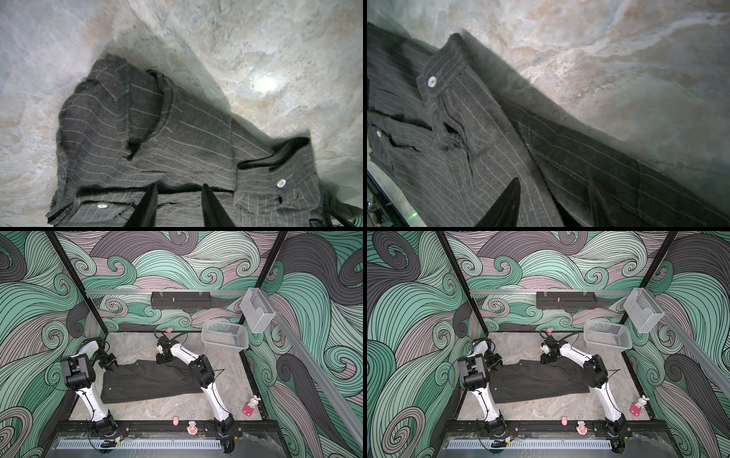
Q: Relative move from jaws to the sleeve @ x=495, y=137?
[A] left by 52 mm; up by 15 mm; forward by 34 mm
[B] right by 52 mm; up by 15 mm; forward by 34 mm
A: [A]
